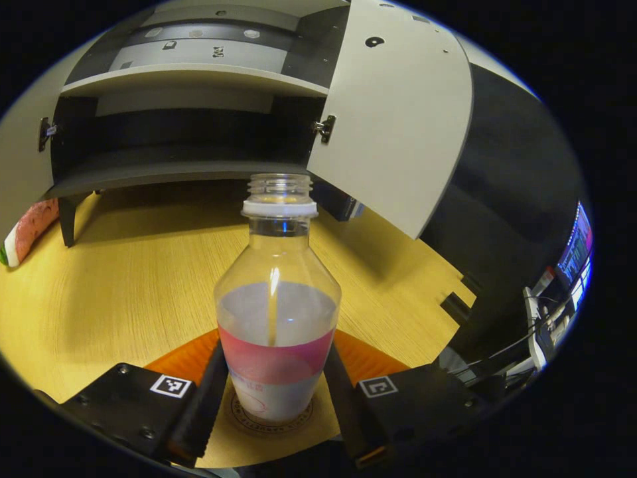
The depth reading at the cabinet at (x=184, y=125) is 0.37 m.
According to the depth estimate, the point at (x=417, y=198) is 0.23 m from the camera.
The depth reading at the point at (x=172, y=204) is 0.35 m.
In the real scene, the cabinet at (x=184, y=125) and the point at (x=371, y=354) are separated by 0.58 m, point to point.
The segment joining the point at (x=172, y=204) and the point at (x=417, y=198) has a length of 0.43 m.
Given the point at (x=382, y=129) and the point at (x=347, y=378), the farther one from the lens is the point at (x=382, y=129).
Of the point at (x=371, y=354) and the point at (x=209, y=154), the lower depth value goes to the point at (x=371, y=354).
